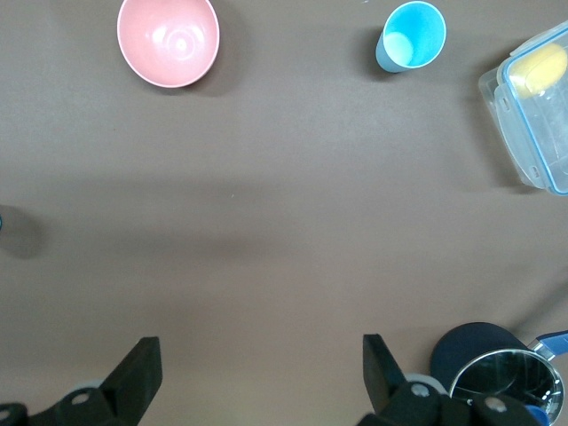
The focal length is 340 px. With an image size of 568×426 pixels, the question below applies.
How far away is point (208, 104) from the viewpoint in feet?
1.672

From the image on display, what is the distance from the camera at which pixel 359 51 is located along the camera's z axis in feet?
1.612

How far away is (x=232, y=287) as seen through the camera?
0.570 m

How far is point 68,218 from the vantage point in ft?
1.805

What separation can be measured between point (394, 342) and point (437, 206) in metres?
0.243

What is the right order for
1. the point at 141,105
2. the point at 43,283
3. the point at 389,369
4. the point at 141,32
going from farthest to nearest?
the point at 43,283 → the point at 141,105 → the point at 141,32 → the point at 389,369

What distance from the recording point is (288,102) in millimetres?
507

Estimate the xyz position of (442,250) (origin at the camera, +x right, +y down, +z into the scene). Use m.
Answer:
(0.251, 0.058, 0.551)

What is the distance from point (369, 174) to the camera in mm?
527

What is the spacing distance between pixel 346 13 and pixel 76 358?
719mm

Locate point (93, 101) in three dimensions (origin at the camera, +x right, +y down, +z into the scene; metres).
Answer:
(-0.289, -0.170, 0.512)

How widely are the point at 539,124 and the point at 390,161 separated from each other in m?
0.193

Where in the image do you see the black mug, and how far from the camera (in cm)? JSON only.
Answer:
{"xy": [497, 374], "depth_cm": 53.8}

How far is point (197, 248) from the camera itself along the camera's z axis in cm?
55.7

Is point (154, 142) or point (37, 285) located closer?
point (154, 142)

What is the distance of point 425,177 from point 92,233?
1.761 ft

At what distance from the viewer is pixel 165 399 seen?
2.029ft

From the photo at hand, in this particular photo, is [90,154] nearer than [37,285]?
Yes
